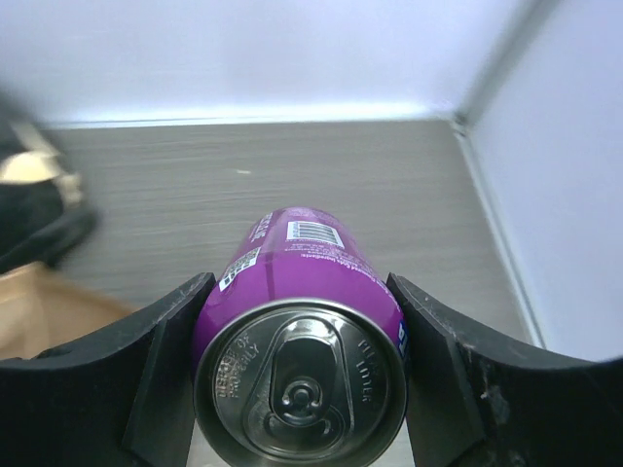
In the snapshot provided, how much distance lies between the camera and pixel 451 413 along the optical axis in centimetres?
8.7

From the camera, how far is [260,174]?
63.1 cm

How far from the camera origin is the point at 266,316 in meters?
0.091

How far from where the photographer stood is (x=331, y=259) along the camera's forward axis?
0.353 ft

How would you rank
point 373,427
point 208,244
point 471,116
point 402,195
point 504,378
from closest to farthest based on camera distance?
point 504,378, point 373,427, point 208,244, point 402,195, point 471,116

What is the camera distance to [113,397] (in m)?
0.073

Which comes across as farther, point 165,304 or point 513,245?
point 513,245

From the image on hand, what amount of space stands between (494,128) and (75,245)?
70.4 cm

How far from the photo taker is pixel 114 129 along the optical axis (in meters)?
0.649

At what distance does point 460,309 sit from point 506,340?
509mm

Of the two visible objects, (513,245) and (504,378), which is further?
(513,245)

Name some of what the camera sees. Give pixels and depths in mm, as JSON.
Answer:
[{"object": "purple can", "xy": [302, 331], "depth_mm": 92}]

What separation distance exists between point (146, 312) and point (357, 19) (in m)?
0.582

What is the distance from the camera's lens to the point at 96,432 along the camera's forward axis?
68 mm

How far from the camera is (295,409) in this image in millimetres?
95

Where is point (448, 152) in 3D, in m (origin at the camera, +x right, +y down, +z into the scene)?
(0.256, -0.154, 0.686)

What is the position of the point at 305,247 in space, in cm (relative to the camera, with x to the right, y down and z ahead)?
(0.0, 0.3, 11.5)

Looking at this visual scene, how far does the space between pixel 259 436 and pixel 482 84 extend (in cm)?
74.0
